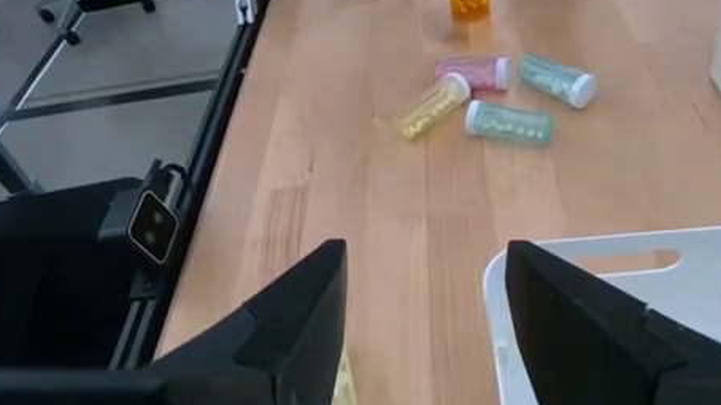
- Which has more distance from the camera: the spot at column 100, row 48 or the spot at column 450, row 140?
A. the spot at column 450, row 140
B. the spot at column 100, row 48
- B. the spot at column 100, row 48
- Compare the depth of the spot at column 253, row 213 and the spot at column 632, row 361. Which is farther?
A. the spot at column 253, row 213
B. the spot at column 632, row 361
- A. the spot at column 253, row 213
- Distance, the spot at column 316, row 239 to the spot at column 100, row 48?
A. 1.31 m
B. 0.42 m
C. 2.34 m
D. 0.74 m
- C. 2.34 m
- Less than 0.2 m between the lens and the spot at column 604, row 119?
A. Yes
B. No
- B. No
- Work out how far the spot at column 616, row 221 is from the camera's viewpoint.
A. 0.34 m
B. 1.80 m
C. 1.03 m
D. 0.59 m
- A. 0.34 m
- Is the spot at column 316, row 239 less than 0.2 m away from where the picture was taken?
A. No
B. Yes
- A. No
